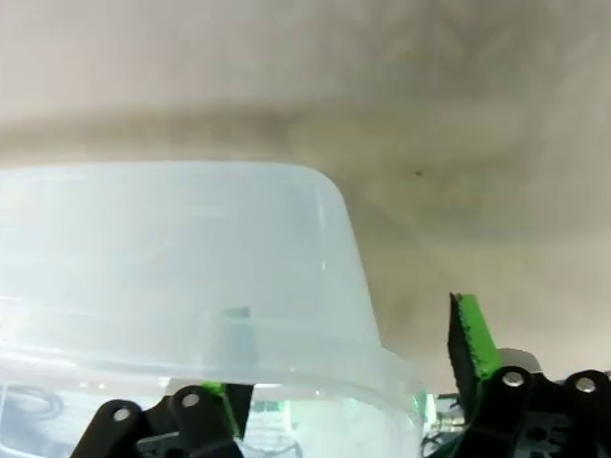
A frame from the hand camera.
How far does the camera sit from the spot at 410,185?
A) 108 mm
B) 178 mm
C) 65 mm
B) 178 mm

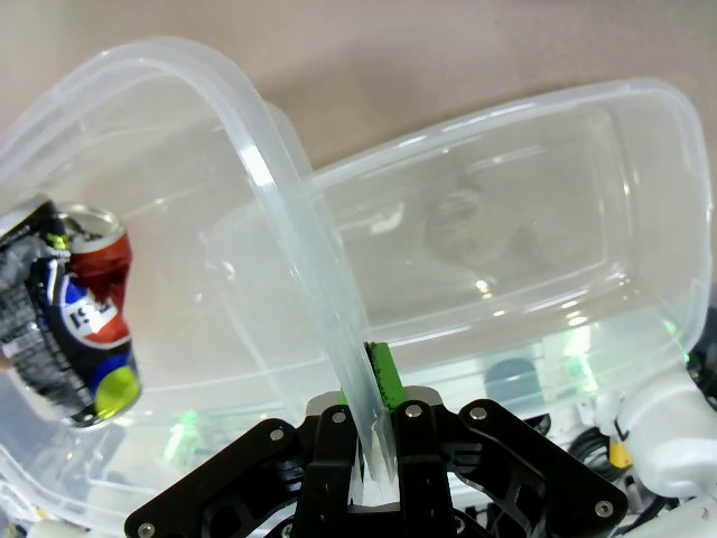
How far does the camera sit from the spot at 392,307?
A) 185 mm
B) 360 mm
B) 360 mm

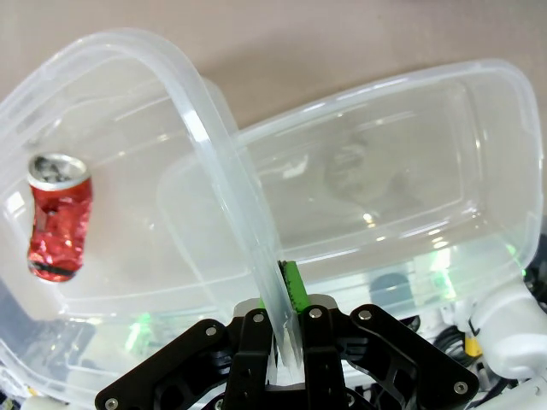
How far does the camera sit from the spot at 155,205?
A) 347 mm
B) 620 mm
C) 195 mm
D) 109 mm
A) 347 mm

